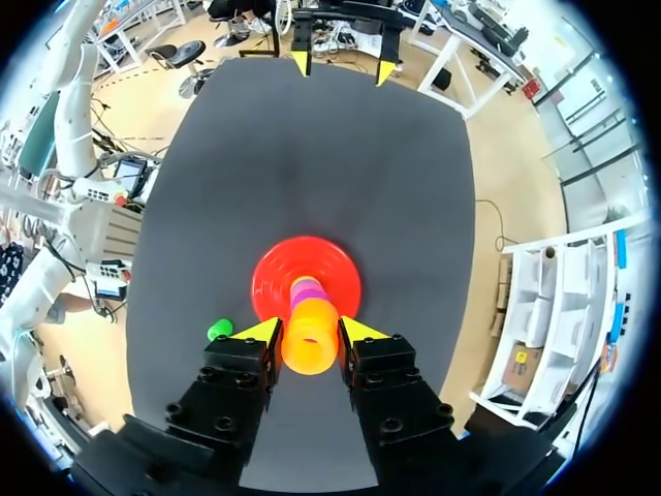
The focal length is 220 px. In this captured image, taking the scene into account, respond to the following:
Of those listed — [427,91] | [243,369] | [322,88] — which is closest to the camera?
[243,369]

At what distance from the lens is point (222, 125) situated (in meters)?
0.374

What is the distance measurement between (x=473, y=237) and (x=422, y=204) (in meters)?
0.138

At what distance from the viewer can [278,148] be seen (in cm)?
37.2

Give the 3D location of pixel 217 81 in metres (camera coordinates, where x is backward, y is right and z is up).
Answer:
(-0.390, -0.250, 0.399)

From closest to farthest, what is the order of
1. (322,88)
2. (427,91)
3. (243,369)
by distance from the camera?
(243,369) < (322,88) < (427,91)

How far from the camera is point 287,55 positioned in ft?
4.107

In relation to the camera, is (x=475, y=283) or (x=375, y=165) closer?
(x=375, y=165)

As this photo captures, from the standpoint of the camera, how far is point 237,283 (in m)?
0.337

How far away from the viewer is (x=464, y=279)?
0.355 metres

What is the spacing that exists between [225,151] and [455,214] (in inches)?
18.38

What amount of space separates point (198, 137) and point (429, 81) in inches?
64.00

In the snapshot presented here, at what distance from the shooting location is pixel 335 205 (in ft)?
1.190

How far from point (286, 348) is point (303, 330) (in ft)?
0.045

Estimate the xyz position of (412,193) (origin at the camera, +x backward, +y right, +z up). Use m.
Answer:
(-0.373, 0.175, 0.089)

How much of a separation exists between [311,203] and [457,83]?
7.139ft

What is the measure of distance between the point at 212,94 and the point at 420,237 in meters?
0.551

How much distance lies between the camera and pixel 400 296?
0.348 m

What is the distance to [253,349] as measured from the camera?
0.079m

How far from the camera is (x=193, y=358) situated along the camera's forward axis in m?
0.314

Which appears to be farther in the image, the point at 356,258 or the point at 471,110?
the point at 471,110

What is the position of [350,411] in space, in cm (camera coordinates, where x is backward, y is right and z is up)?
(-31.5, 6.1, -31.9)

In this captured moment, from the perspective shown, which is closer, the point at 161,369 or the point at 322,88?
the point at 161,369
